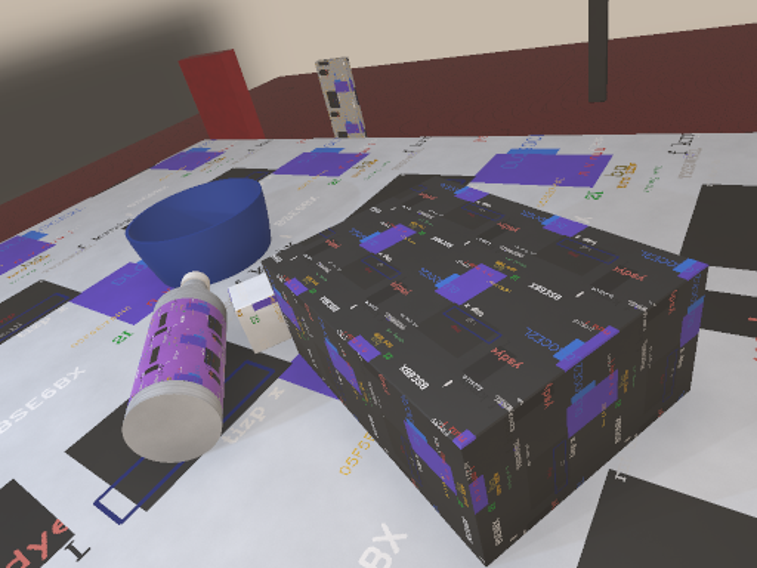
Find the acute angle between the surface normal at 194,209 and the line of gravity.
81 degrees

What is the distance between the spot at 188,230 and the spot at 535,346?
59.9cm

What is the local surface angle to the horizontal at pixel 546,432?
90 degrees

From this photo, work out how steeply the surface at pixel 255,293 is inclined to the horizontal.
2 degrees

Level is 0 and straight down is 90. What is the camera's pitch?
32 degrees

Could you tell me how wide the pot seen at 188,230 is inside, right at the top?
16.9cm

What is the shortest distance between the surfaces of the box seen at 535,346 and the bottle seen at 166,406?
6.0cm

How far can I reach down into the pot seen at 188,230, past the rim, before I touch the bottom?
6.4cm

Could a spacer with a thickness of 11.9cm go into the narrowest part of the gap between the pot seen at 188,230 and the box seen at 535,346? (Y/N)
Y

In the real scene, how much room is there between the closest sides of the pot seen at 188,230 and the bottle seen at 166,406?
4.4cm

